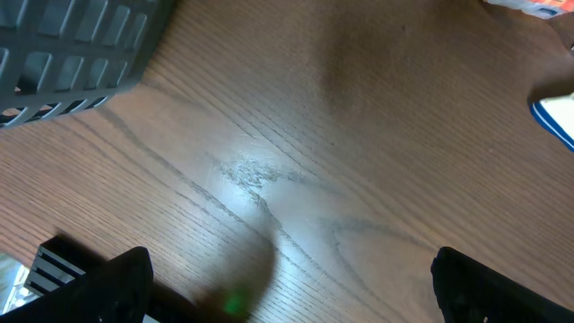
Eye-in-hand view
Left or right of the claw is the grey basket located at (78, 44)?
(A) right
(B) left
B
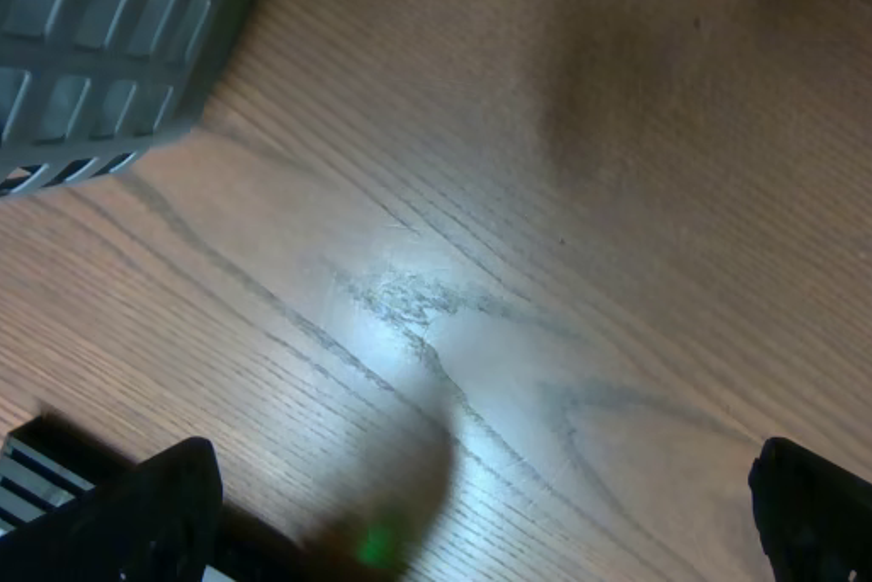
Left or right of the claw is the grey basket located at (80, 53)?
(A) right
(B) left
B
